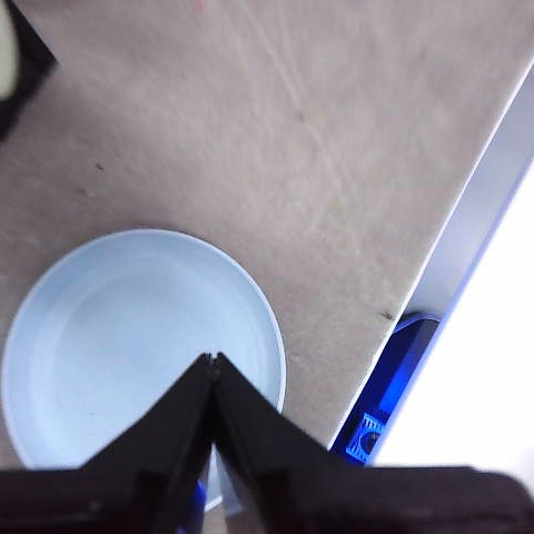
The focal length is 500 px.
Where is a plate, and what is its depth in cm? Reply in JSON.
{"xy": [116, 322], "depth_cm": 37.5}
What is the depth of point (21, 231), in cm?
40.7
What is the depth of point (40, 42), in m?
0.410
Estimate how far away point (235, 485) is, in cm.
9.2
